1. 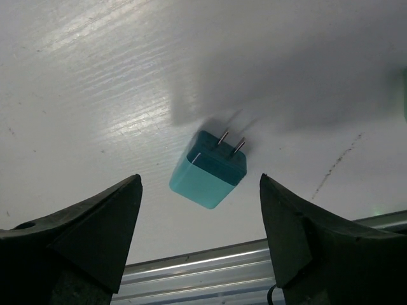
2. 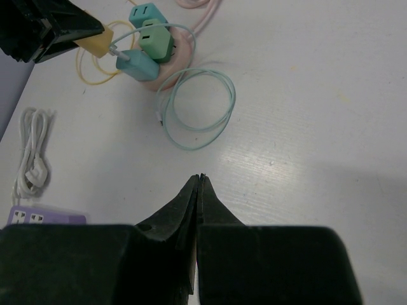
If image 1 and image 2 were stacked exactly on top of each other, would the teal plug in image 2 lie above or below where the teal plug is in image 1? Above
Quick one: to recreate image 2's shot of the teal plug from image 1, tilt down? Yes
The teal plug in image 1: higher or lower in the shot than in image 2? Lower
